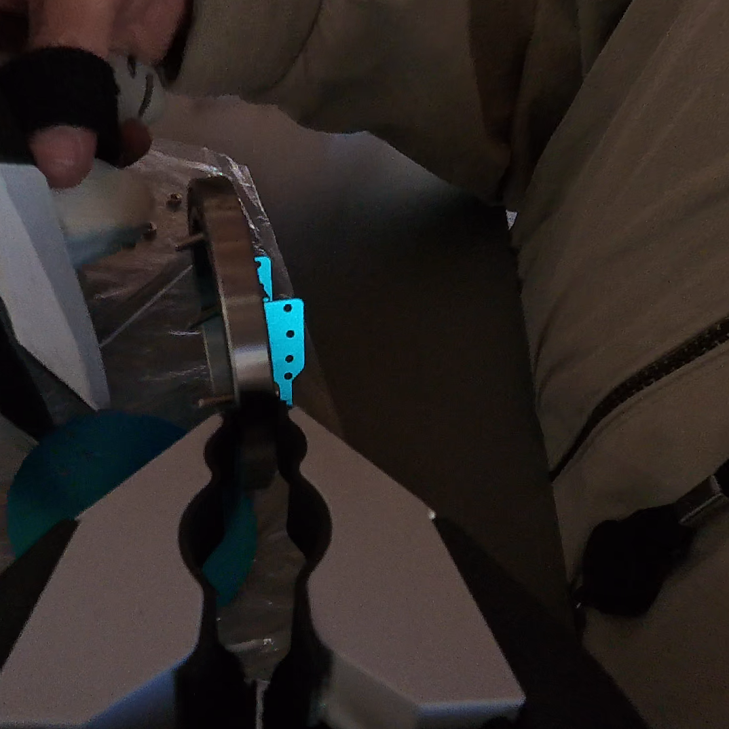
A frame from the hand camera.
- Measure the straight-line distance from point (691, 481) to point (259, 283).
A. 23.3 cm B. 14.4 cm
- B
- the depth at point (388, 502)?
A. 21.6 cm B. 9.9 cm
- B
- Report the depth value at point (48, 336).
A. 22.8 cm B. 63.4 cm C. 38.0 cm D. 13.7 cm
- D
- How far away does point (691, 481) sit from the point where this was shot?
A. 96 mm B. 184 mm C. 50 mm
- B
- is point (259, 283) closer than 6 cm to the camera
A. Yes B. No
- B
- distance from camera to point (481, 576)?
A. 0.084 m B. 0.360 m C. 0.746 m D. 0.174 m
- A
